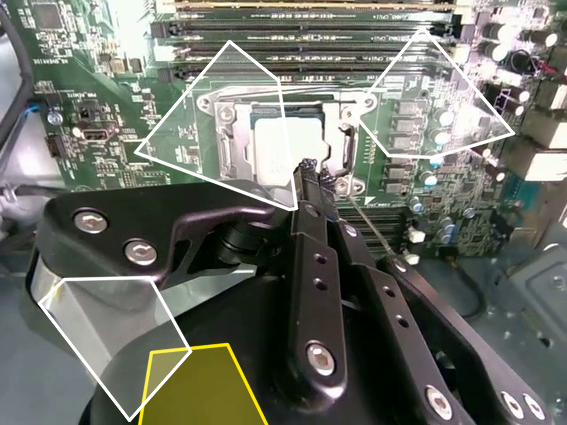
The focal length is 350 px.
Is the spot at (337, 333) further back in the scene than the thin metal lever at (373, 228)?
nope
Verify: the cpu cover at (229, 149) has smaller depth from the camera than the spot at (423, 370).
nope
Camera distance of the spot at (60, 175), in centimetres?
23.6 cm
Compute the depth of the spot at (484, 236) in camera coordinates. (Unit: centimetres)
25.8 cm
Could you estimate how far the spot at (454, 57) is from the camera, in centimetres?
17.5 cm
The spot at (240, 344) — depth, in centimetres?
6.7 cm
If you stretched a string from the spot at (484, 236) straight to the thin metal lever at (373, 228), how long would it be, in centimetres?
8.8 cm
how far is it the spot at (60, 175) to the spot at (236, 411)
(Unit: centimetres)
23.7 cm
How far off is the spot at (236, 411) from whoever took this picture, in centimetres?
5.5 cm
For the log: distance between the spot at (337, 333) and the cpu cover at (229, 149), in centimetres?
15.8 cm
